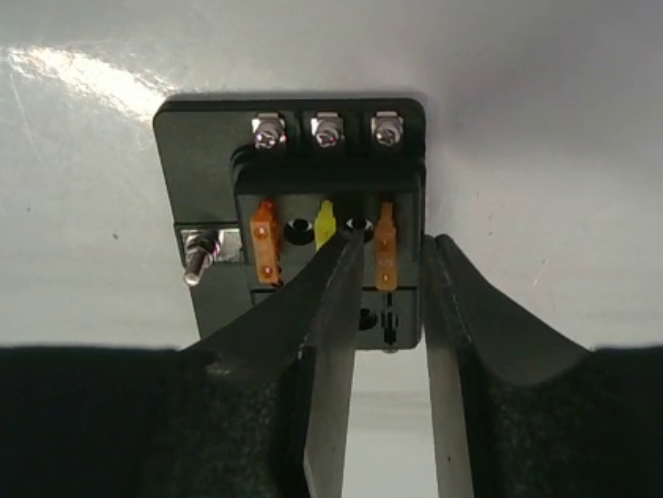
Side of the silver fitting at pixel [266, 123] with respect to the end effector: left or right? Left
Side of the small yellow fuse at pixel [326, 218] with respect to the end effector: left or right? Left
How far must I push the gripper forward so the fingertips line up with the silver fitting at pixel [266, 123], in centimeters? Roughly 2.9 centimeters
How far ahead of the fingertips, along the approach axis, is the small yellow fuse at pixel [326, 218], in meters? Roughly 0.006 meters
